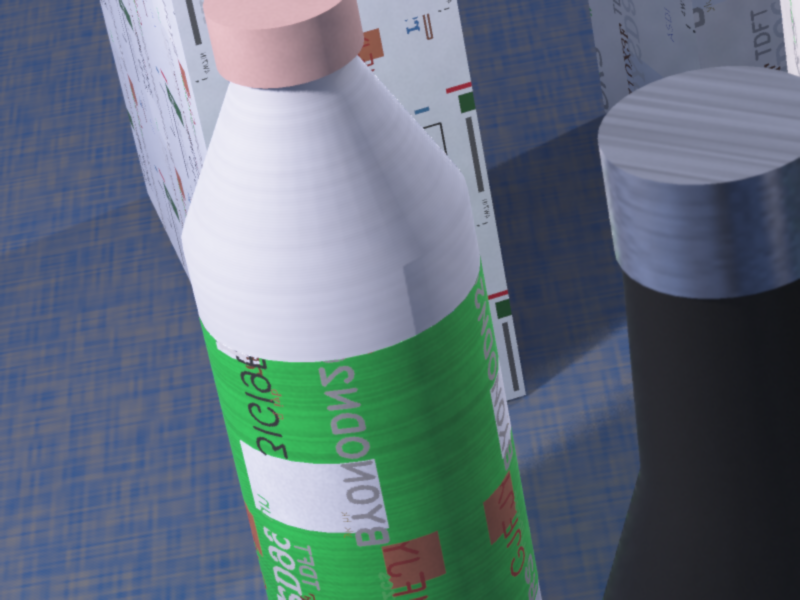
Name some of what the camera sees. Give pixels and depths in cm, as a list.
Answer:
- bottle (349, 325): 57.7 cm

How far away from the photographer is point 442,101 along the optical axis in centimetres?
68.7

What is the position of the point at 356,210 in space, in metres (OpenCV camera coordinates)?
(-0.009, -0.018, 0.572)

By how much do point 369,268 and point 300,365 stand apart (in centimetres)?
2.6

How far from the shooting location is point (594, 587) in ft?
2.188

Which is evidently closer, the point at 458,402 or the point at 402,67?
the point at 458,402

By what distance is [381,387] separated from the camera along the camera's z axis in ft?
1.922

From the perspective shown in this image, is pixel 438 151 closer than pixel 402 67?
Yes

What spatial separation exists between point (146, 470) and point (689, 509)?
0.363m

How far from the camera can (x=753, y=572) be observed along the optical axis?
38.8 centimetres

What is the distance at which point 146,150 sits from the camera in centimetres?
82.0

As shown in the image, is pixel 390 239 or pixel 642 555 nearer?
pixel 642 555

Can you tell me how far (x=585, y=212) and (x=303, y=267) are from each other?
246mm

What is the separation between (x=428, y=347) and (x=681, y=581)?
0.650ft

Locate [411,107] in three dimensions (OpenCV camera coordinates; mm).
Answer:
(3, -46, 686)

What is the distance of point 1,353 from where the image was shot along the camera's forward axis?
0.796 meters

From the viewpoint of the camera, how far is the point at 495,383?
0.611 metres

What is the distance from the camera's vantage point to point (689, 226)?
1.192 feet
